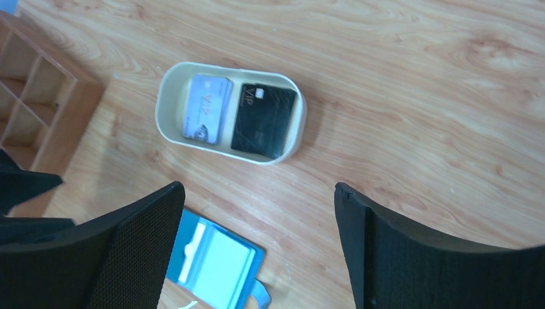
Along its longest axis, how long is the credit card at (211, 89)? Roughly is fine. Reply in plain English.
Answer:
The overall length of the credit card at (211, 89) works out to 0.09 metres.
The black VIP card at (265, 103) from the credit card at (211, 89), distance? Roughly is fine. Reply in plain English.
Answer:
Measured in 3D, the distance from the black VIP card at (265, 103) to the credit card at (211, 89) is 0.08 metres.
